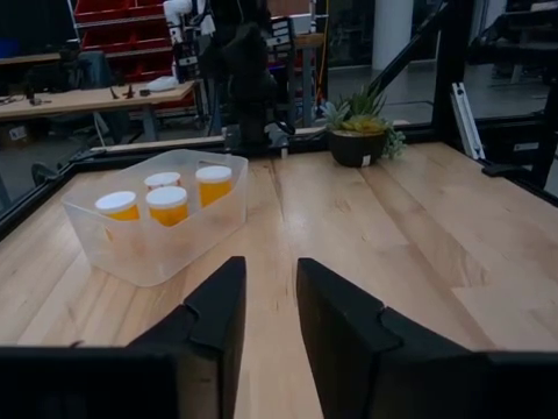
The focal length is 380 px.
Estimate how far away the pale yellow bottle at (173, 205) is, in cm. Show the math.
True size ~ 4.2 cm
Edges: (149, 208), (187, 204)
Size in pixels = sqrt((187 - 149)**2 + (208 - 204)**2) = 38 px
Depth = focal length * true size / size in pixels = 380 * 4.2 / 38 = 42.0 cm
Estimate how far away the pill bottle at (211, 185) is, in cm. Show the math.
True size ~ 4.0 cm
Edges: (199, 188), (231, 182)
Size in pixels = sqrt((231 - 199)**2 + (188 - 182)**2) = 33 px
Depth = focal length * true size / size in pixels = 380 * 4.0 / 33 = 46.1 cm
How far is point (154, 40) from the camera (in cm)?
351.6
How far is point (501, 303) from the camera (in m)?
0.327
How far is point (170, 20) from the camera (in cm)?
231.8
